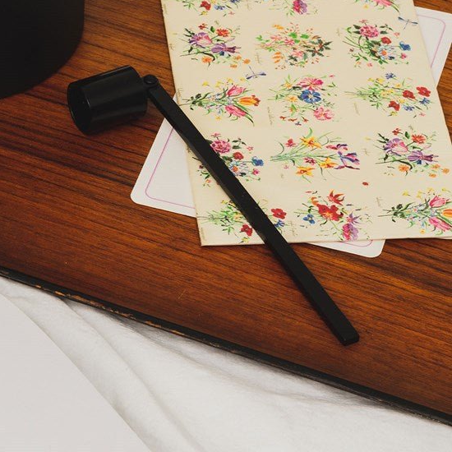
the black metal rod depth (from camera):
82 cm
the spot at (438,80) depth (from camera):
89 cm
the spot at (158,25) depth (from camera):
91 cm
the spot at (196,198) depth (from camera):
83 cm
